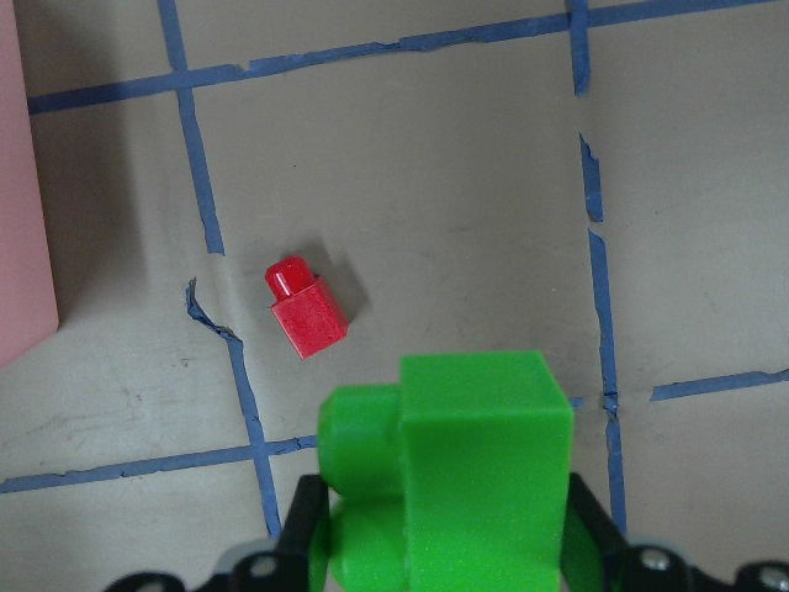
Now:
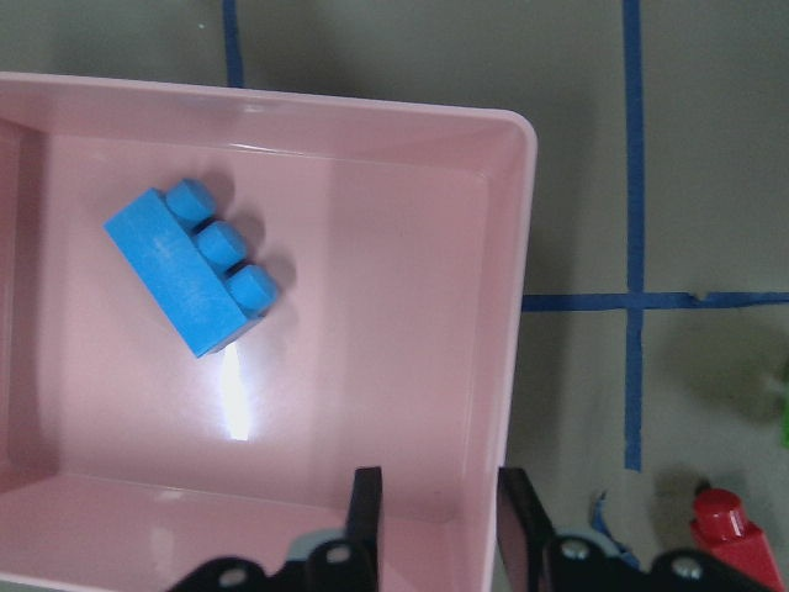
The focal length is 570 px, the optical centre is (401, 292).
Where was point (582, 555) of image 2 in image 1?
on the gripper
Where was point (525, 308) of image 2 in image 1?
[75, 103]
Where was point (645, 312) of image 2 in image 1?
[193, 91]
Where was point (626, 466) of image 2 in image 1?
[211, 251]
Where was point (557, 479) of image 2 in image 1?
[147, 273]
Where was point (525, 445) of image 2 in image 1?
[108, 244]
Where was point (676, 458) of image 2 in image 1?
[254, 235]
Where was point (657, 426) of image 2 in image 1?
[230, 206]
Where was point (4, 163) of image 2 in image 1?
out of view
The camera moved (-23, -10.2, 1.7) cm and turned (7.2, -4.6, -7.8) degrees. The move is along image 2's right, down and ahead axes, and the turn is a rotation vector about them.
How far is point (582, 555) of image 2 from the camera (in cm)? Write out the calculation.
Same point in image 1: it moves with the camera, so can't triangulate
Depth ≈ 11.0 cm
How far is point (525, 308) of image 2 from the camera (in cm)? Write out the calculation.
Same point in image 1: (75, 103)
Lens distortion: small
Corrected for the turn = (75, 103) rotated by (-7.2, 4.6, 7.8) degrees = (165, 149)
Parallax in x = 165 - 525 = -360 px
Pixels from centre = 165 - 401 = -236 px
Depth = (focal length · move right - pixels from centre · move ahead) / parallax = (570 · (-23) - (-236) · 1.7) / (-360) = (-13110 - (-401.2)) / (-360) = -12708.8 / (-360) = 35.3 cm
